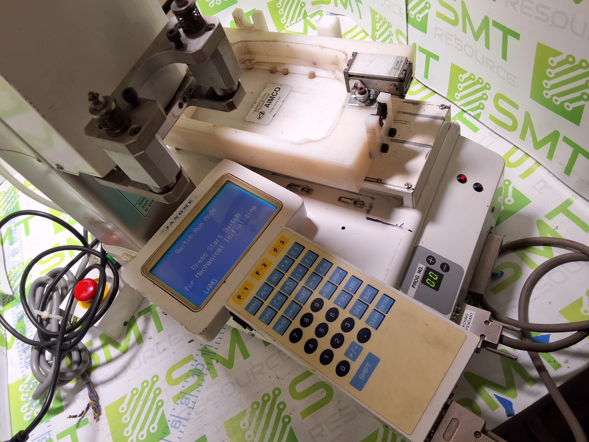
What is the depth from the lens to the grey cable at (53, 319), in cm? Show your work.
Edges: (55, 268), (60, 385)
Physical size across the view ≈ 14.7 cm
Size in the image = √((60 - 55)² + (385 - 268)²) = 117 px
Focal length ≈ 480 px
Distance from the camera = focal length × physical size / size in the image = 480 × 14.7 / 117 = 60.3 cm
